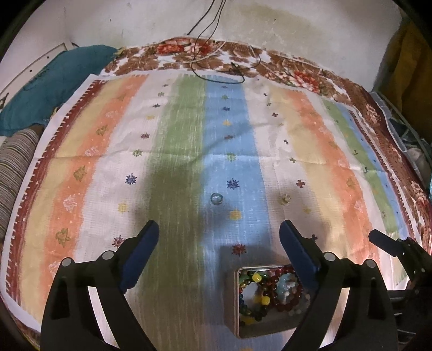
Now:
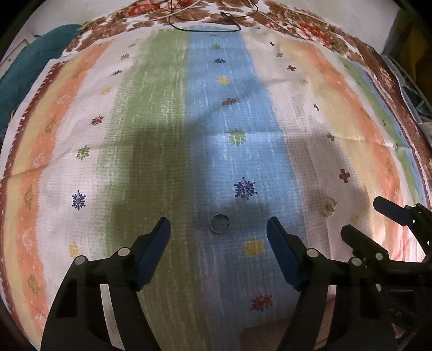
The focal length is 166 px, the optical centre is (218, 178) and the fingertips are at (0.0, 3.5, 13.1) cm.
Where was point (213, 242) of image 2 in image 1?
[212, 208]
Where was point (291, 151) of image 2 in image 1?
[262, 167]
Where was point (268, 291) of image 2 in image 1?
[243, 242]
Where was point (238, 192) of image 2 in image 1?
[229, 185]
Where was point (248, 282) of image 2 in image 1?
[230, 234]
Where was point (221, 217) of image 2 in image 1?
[218, 195]
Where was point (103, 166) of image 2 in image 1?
[151, 162]
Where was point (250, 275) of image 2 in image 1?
[232, 230]
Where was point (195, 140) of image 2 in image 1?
[207, 156]
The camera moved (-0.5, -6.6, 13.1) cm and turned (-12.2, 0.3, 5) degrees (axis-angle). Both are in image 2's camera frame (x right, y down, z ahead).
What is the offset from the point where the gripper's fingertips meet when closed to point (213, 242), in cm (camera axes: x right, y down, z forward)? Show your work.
In image 1: (212, 208)
Lens distortion: small
Without the rotation = (212, 208) rotated by (12.2, -0.3, -5) degrees = (212, 173)
Disparity in y = 173 − 242 = -69 px
Pixels from centre = 173 − 178 = -5 px
Depth = (focal length × move down − pixels from centre × move ahead) ÷ disparity = (166 × (-6.6) − (-5) × 13.1) ÷ (-69) = (-1095.6 − (-65.5)) ÷ (-69) = -1030.1 ÷ (-69) = 14.9 cm
Right of the camera ≈ -0.5 cm
Down from the camera ≈ 6.1 cm
Offset = (right, down, depth) − fingertips = (-0.5, 6.1, 14.9) − (0.0, 3.5, 13.1) = (-0.5, 2.6, 1.8) cm
Is that point where the fingertips would close? no
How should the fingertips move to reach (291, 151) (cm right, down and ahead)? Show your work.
In image 1: (262, 167)
Lens distortion: too large to triangulate
Estimated depth ≈ 18.2 cm
Right of the camera ≈ 8.6 cm
Down from the camera ≈ -3.1 cm
Offset = (right, down, depth) − fingertips = (8.6, -3.1, 18.2) − (0.0, 3.5, 13.1) = (8.6, -6.6, 5.1) cm
Is that point where the fingertips would close? no
